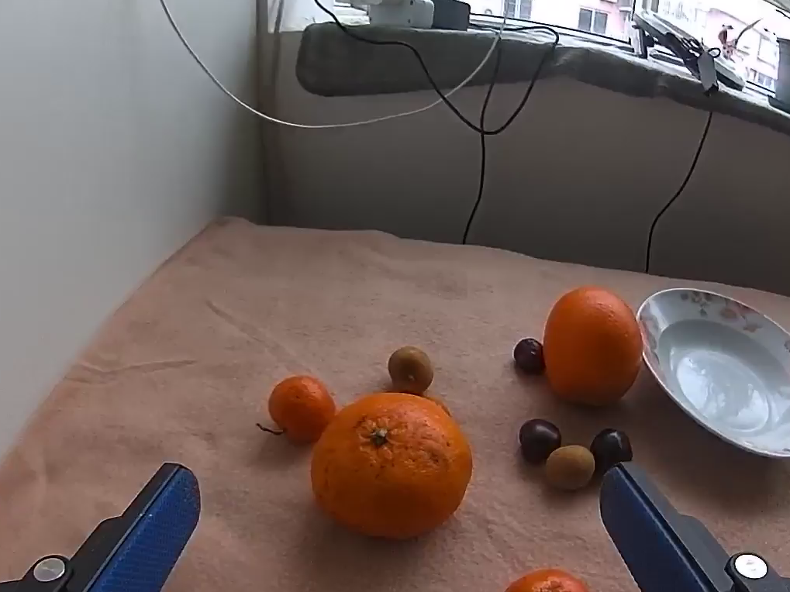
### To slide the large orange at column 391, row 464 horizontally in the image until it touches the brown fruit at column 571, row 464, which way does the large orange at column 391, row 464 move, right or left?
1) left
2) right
2) right

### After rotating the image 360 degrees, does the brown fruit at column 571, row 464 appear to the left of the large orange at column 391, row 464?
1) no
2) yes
1) no

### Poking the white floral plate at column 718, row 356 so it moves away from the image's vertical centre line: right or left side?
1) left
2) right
1) left

